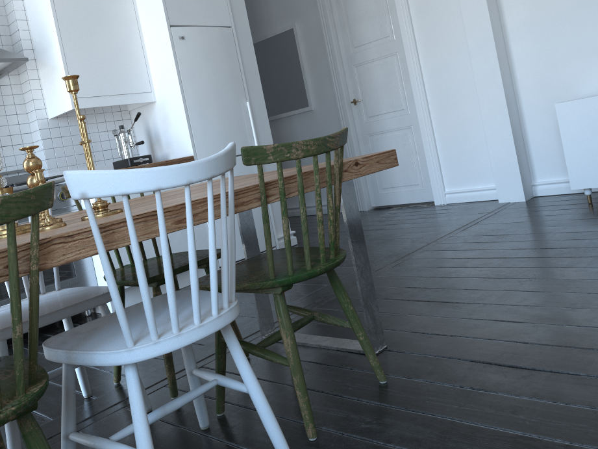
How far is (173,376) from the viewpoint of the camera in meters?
2.14

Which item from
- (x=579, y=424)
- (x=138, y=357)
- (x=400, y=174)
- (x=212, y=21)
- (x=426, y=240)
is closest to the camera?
(x=138, y=357)

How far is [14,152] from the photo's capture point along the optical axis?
156 inches

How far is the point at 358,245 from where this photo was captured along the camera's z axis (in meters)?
2.11

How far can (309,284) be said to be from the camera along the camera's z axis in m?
3.36

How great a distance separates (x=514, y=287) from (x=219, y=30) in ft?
9.33

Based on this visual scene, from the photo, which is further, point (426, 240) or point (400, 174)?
point (400, 174)

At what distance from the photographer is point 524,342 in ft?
6.50

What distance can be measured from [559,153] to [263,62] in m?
3.39

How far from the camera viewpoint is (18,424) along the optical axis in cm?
117

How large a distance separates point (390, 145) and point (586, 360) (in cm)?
404

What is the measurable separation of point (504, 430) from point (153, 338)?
35.5 inches

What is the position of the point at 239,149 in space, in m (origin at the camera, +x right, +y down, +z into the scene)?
(-0.45, -0.57, 4.29)

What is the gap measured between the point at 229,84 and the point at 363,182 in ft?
6.99

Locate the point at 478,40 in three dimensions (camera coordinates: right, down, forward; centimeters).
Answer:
(146, -149, 449)

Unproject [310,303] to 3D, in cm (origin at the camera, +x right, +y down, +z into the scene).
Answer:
(6, 39, 297)

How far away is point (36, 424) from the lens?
1.18 meters

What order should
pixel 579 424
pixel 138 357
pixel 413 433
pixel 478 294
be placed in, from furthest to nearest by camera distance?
pixel 478 294 > pixel 413 433 > pixel 579 424 > pixel 138 357

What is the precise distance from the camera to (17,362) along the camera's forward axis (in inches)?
43.4

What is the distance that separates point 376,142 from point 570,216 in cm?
235

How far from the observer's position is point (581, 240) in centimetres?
309

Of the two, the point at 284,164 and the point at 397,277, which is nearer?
the point at 397,277

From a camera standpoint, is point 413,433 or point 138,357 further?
point 413,433
